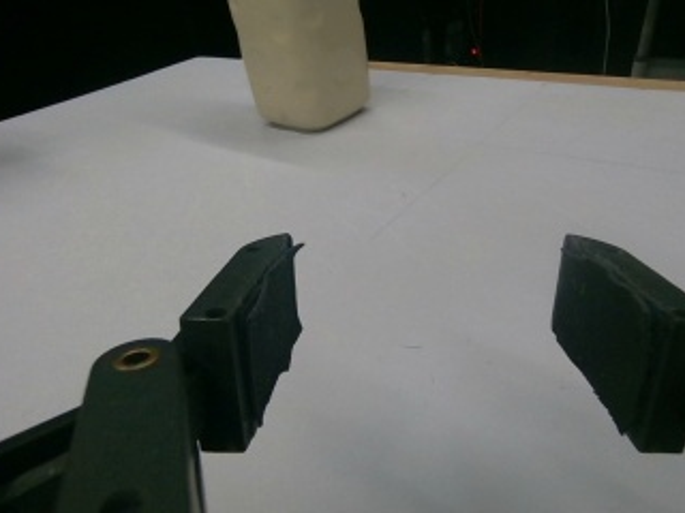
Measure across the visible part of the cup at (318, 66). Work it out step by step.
True size ≈ 9.6 cm
Endpoints: (245, 66), (367, 66)
Apparent size = 367 − 245 = 122 px
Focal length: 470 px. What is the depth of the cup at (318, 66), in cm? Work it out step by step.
Distance = focal length × true size / apparent size = 470 × 9.6 / 122 = 37.0 cm
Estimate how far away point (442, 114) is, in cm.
38.2
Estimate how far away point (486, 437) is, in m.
0.147
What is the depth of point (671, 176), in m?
0.262
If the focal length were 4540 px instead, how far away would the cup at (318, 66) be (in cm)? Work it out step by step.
Distance = focal length × true size / apparent size = 4540 × 9.6 / 122 = 357.2 cm
